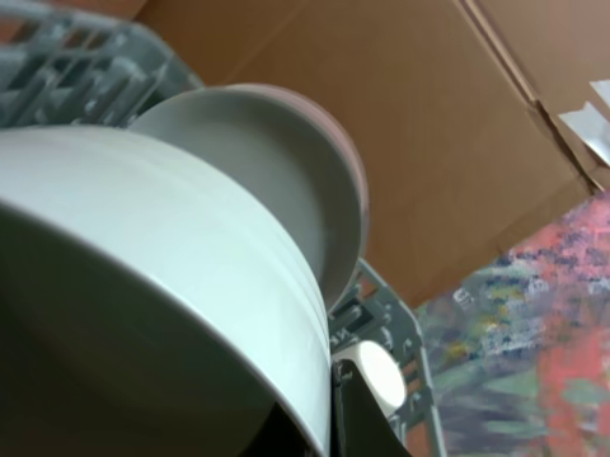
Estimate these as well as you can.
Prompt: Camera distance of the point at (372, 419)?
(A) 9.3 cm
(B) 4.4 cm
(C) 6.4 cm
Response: C

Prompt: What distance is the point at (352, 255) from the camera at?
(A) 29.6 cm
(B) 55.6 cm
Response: A

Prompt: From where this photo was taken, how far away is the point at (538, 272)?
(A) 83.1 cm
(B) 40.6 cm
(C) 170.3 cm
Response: A

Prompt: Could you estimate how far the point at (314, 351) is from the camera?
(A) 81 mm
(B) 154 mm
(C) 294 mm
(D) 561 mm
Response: A

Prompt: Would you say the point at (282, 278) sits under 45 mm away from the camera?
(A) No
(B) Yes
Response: A

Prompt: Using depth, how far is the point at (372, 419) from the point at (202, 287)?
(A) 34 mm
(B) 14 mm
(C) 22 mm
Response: A

